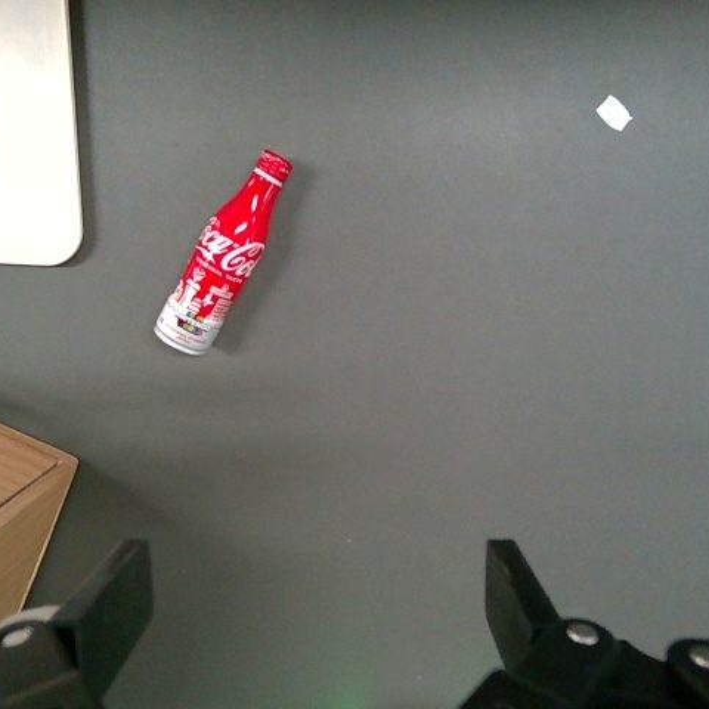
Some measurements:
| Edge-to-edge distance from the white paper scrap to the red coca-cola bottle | 10.5 inches |
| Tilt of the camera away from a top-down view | 13° |
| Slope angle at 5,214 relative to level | 2° |
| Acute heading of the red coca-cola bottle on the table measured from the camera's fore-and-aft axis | 27° |
